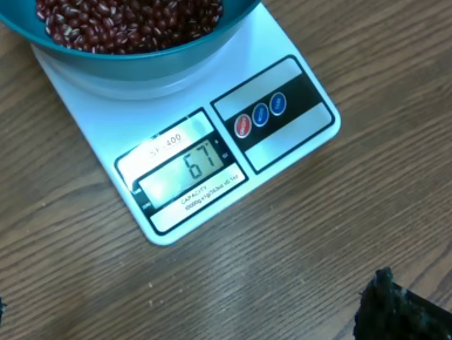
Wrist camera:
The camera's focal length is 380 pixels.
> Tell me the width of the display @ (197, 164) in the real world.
0.8 inches.
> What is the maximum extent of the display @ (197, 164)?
2.0 inches.
